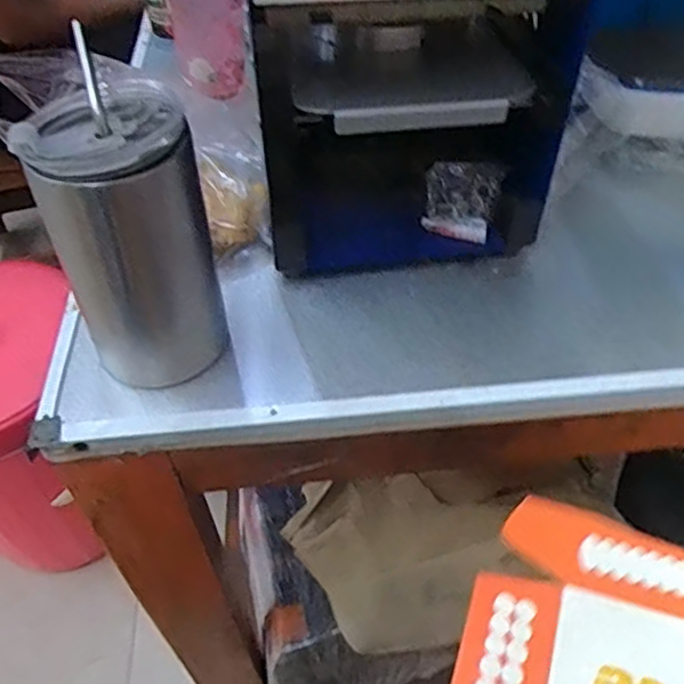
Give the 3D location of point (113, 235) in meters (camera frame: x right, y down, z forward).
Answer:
(-0.124, -0.058, 0.369)

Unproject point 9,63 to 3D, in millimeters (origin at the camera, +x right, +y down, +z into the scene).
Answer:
(-236, -198, 475)

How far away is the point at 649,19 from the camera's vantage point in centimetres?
57.7

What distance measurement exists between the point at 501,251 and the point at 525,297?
0.043 m

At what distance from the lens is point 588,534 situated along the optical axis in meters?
0.299

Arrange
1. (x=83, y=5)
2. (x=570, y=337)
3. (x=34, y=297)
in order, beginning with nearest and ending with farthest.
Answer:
(x=570, y=337) < (x=34, y=297) < (x=83, y=5)

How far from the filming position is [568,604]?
0.925 ft

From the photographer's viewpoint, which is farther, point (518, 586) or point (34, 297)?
point (34, 297)

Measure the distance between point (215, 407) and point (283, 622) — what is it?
38.0 centimetres

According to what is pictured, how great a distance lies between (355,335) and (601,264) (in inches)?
8.18

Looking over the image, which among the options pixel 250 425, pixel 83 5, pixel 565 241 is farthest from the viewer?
pixel 83 5

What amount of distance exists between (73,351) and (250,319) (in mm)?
120

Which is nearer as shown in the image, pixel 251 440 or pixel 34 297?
pixel 251 440

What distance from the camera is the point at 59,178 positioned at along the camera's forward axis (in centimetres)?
32.9

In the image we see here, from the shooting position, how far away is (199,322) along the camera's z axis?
43.6cm

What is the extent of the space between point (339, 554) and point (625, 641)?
460 mm

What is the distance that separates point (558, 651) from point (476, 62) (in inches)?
14.08

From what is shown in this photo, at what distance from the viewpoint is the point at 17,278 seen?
1.064 meters

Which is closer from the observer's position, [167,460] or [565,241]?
[167,460]

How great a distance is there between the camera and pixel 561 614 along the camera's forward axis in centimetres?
28.0

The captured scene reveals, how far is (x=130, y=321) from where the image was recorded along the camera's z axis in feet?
1.399

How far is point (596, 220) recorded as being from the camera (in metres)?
0.552

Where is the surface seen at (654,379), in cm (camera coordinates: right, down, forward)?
(20.4, 2.4, 43.7)
